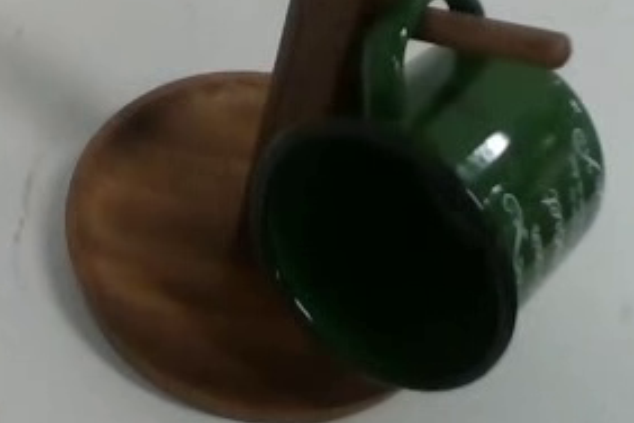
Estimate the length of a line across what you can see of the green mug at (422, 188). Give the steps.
True span ≈ 7.4 cm
Opposite edges: (341, 121), (537, 283)
Apparent span = √((537 − 341)² + (283 − 121)²) = 254 px
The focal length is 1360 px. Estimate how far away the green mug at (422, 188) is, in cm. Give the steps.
Distance = focal length × true span / apparent span = 1360 × 7.4 / 254 = 39.6 cm
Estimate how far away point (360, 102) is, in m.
0.404
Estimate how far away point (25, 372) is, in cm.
44.8
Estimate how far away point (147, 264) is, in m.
0.470
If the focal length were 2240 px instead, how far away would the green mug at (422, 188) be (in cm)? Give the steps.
Distance = focal length × true span / apparent span = 2240 × 7.4 / 254 = 65.3 cm
